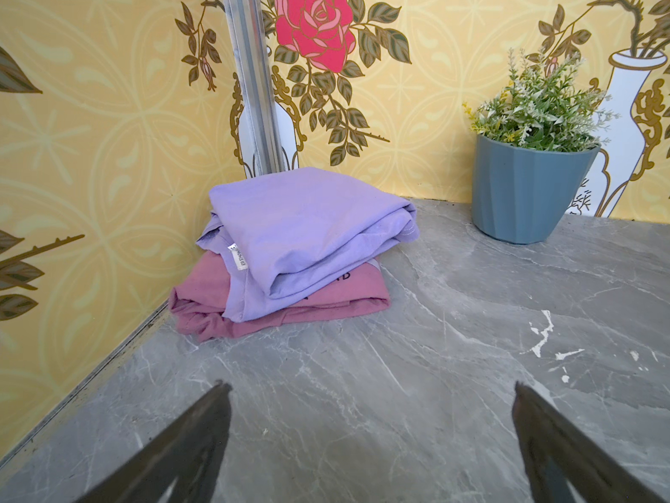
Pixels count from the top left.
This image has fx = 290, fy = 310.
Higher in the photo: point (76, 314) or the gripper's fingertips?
point (76, 314)
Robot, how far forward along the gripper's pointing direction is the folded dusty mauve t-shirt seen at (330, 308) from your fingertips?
16.4 centimeters
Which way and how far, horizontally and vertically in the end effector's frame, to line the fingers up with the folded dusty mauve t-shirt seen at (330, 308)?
3.5 centimeters to the left; 9.9 centimeters down
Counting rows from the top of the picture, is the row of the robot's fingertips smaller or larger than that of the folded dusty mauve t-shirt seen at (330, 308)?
larger
